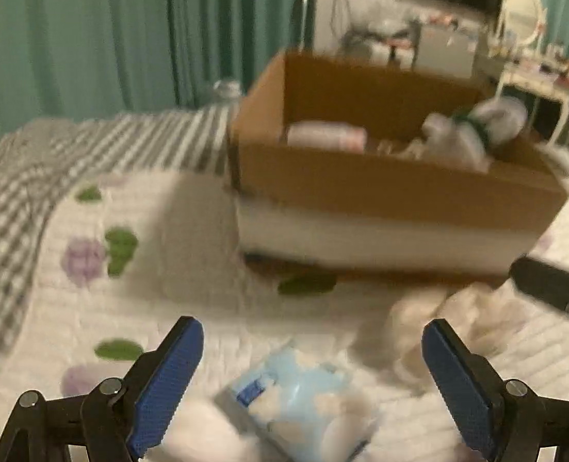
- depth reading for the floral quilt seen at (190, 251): 22.8 cm
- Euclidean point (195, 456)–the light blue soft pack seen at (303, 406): 6.7 cm
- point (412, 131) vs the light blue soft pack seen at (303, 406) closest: the light blue soft pack seen at (303, 406)
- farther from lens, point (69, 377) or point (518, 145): point (518, 145)
